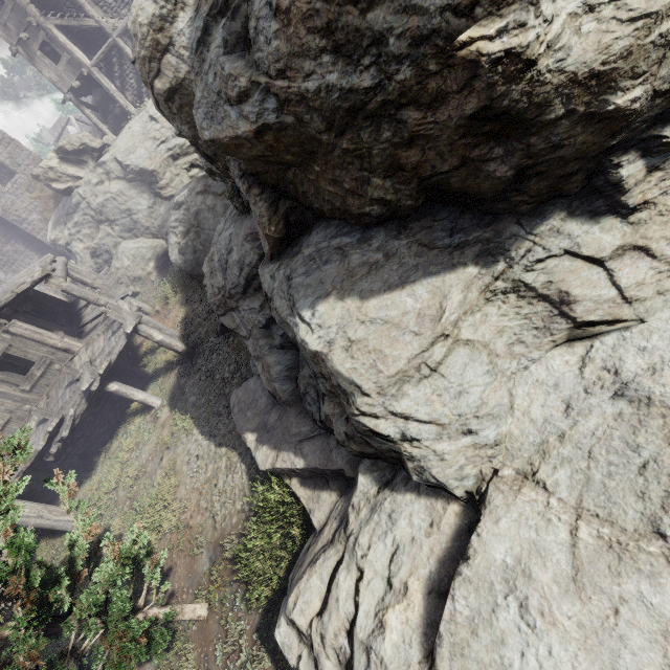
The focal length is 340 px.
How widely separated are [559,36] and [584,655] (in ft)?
15.8

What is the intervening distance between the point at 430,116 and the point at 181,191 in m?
15.0

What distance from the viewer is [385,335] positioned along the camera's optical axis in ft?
13.4

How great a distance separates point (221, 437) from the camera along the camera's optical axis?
9.45 metres

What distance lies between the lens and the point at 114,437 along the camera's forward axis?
43.8ft

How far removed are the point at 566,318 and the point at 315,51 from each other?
12.2 ft

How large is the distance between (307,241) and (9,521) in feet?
16.4

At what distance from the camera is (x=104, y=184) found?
64.4 ft

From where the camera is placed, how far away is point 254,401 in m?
8.20

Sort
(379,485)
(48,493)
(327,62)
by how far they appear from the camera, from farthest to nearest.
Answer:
(48,493)
(379,485)
(327,62)

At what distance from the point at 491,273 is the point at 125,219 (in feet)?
74.6

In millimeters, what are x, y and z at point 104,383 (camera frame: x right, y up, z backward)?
(-7827, -1651, -11359)

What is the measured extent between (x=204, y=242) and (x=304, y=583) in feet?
42.1

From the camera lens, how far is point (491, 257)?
13.4 ft

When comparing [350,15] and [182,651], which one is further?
[182,651]

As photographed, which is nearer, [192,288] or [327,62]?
[327,62]

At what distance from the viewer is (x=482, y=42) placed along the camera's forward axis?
2.43 m

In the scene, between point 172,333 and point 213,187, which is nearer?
point 213,187

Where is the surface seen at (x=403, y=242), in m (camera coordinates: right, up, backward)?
(0.89, 1.20, -4.34)

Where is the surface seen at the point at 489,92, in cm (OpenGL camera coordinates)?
(122, 191, -264)

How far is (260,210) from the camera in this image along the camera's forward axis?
5152 mm

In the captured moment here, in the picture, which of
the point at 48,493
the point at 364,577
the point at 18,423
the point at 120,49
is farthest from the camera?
the point at 120,49

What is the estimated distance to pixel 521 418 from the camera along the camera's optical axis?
379cm
